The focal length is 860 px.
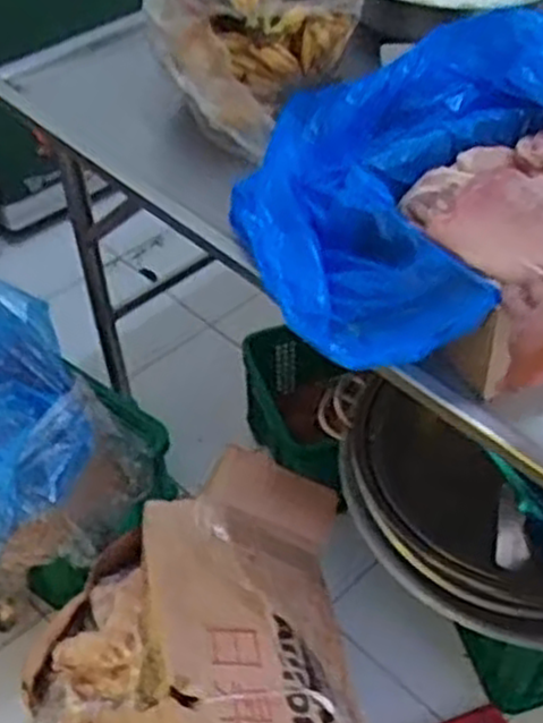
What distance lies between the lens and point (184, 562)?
122.4 centimetres

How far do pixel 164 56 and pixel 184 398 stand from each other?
3.120 ft

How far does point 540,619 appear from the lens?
1.227m

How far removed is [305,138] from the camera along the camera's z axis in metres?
1.185

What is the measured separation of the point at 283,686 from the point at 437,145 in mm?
753

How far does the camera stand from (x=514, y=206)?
1067 millimetres

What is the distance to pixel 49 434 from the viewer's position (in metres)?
1.463

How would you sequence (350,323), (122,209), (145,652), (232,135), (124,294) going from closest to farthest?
(350,323) < (145,652) < (232,135) < (122,209) < (124,294)

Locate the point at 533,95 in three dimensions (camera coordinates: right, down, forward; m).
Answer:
(0.347, -0.352, 1.147)

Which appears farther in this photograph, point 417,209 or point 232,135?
point 232,135

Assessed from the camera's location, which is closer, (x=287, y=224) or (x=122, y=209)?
(x=287, y=224)

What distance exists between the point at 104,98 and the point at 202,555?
767 mm

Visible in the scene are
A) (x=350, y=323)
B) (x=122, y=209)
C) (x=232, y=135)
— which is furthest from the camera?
(x=122, y=209)

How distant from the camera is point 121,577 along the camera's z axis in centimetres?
128.6

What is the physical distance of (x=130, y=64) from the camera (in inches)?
55.69

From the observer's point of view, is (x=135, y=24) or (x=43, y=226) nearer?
(x=135, y=24)

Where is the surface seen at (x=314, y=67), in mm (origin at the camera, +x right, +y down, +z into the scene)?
(65, -435, 1297)

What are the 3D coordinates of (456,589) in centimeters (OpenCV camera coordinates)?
(27.3, 33.7, 125.2)

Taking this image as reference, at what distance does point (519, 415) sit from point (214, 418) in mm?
1155

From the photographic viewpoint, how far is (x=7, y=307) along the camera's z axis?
1533mm

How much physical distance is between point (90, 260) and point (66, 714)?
832 mm

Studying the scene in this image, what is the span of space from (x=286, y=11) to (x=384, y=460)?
69.2 cm

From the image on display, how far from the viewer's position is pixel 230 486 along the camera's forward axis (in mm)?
1355
